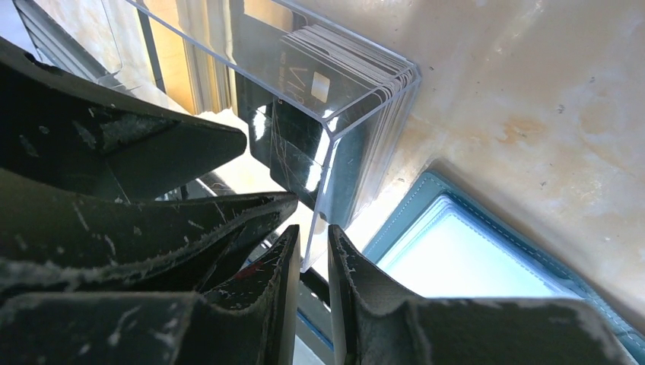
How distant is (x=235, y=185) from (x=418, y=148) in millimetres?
204

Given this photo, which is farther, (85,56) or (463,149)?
(85,56)

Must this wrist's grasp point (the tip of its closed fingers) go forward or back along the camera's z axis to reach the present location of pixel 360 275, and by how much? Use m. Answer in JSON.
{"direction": "back", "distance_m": 0.062}

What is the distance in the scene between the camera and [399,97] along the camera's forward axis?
0.132 metres

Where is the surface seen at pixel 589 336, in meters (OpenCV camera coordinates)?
(0.026, 0.015, 0.031)

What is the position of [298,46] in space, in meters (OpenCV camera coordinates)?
(-0.010, -0.057, 0.134)

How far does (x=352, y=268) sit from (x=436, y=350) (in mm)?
63

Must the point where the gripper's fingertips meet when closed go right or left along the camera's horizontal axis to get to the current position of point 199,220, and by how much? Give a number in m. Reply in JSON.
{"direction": "left", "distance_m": 0.028}

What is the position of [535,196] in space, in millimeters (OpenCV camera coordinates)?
(86, 5, 132)

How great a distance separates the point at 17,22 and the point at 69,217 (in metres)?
0.680

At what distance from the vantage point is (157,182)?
0.134 meters

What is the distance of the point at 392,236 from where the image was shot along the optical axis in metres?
0.194

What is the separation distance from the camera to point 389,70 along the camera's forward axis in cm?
13.1

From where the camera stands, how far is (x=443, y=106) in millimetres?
137

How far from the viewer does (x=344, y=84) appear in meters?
0.118

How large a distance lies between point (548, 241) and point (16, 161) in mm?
189

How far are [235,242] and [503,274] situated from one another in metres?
0.119

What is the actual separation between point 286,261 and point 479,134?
9.4 centimetres

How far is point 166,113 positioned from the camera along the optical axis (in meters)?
0.120

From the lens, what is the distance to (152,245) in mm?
67

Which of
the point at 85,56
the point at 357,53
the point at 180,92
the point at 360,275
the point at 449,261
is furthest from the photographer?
the point at 85,56

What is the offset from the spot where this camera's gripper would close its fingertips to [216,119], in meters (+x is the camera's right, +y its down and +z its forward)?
(-0.068, -0.065, 0.074)

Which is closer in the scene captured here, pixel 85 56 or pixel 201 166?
pixel 201 166

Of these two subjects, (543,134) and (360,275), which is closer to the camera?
(360,275)

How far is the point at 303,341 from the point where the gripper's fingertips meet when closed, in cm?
30.5

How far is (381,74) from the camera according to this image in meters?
0.127

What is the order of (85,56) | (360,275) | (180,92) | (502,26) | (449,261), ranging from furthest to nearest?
(85,56) > (180,92) > (449,261) > (502,26) > (360,275)
